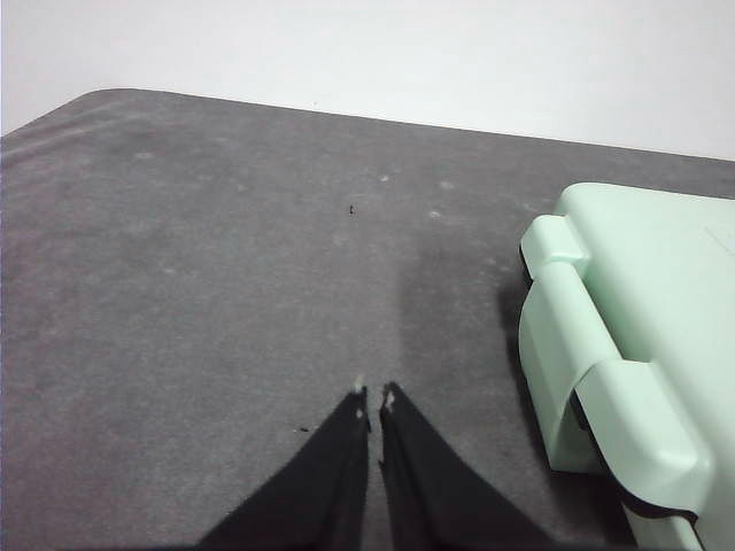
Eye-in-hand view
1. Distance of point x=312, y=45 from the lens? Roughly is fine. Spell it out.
six hundred fifty-one millimetres
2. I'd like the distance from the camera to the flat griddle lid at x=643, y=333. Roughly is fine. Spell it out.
two hundred fifteen millimetres
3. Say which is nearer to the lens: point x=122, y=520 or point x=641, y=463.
point x=641, y=463
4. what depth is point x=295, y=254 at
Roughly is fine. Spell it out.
three hundred eighty-nine millimetres
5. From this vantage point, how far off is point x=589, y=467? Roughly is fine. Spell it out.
two hundred forty-six millimetres
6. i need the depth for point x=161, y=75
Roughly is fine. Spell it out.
six hundred seventy-three millimetres
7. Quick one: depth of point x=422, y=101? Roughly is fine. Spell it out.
six hundred eighty-six millimetres
